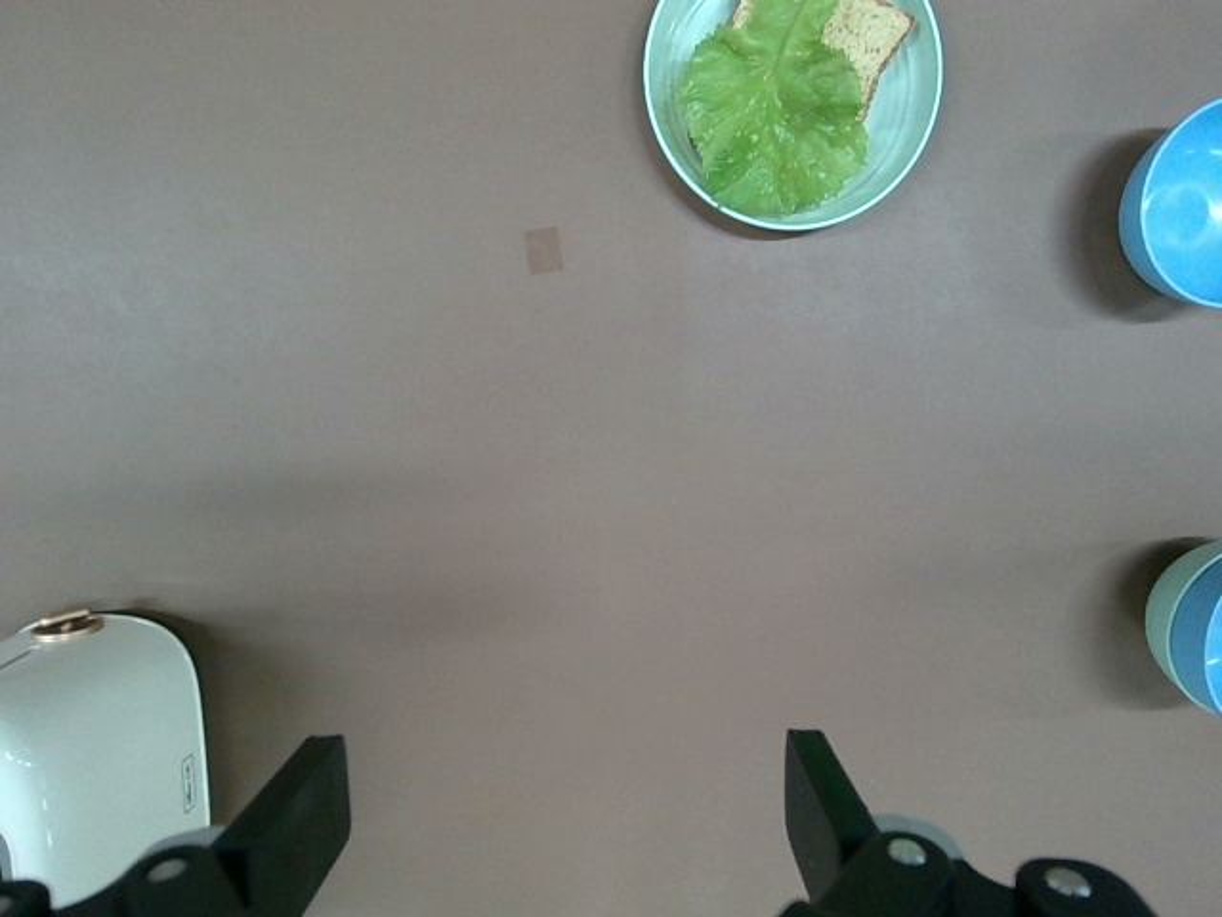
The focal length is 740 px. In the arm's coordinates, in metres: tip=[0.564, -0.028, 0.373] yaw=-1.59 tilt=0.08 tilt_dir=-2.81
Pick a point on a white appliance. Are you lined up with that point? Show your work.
White appliance: at (104, 763)
Where the gripper would land: (588, 467)
Gap right in the image ≈ -0.294 m
Gap up in the image ≈ -0.156 m
Image right, in the arm's axes = (cos(yaw), sin(yaw)) = (cos(-1.59), sin(-1.59)) = (-0.019, -1.000)
Image up, in the arm's axes = (-sin(yaw), cos(yaw)) = (1.000, -0.019)
Move = gap right * image right + gap up * image up = -0.294 * (-0.019, -1.000) + (-0.156) * (1.000, -0.019) = (-0.150, 0.297) m
New position = tip + move = (0.564, -0.028) + (-0.150, 0.297) = (0.414, 0.269) m
Distance to move = sqrt((-0.150)^2 + 0.297^2) = 0.333 m
Lined up (within 0.02 m)? 0.333 >= 0.02, so no
